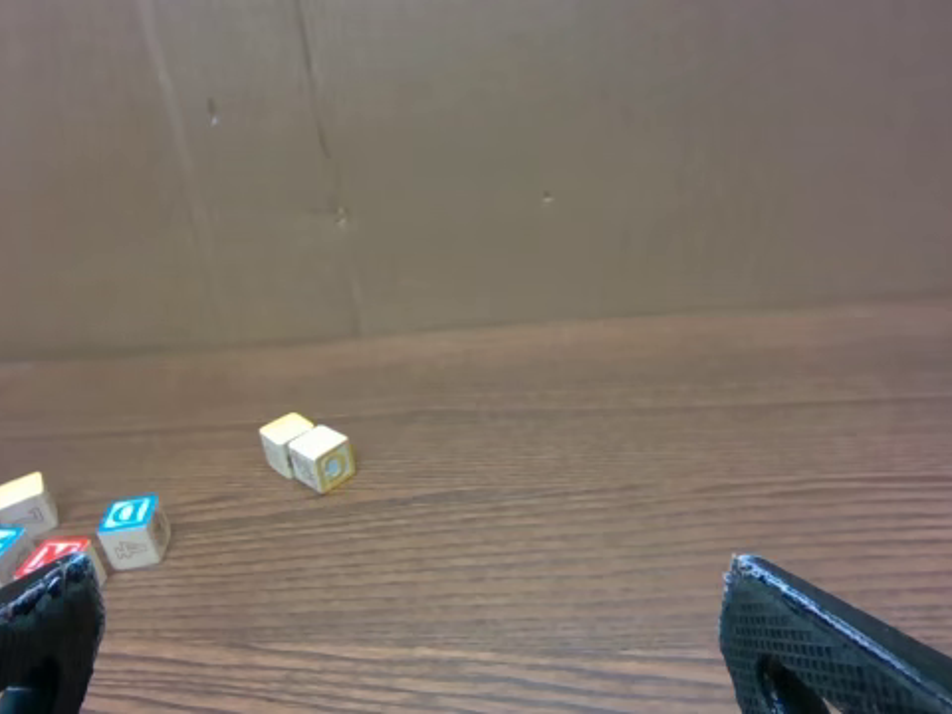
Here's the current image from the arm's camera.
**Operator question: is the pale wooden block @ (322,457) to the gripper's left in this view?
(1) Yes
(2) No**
(1)

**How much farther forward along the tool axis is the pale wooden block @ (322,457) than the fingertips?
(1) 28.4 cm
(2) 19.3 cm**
(1)

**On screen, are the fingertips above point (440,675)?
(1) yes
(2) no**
(1)

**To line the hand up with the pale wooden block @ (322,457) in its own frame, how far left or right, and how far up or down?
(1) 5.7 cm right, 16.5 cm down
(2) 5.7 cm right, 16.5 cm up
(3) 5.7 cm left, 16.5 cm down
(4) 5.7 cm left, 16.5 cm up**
(3)

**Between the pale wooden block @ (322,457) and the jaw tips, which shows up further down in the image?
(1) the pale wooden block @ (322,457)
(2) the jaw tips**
(2)

